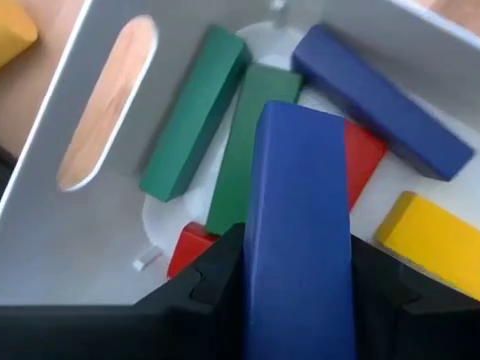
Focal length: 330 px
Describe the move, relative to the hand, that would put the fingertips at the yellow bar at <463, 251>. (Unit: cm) Travel 7.2 cm to the right, 1.2 cm down and 1.1 cm forward.
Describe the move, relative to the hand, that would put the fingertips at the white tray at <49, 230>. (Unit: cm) Travel 7.4 cm to the left, 0.6 cm up and 0.6 cm back.
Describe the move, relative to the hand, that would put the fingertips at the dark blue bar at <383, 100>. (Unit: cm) Travel 3.8 cm to the right, 4.4 cm up and 2.4 cm forward.
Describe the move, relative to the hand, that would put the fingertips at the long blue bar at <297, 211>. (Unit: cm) Travel 0.1 cm to the right, 2.2 cm up and 2.5 cm back.
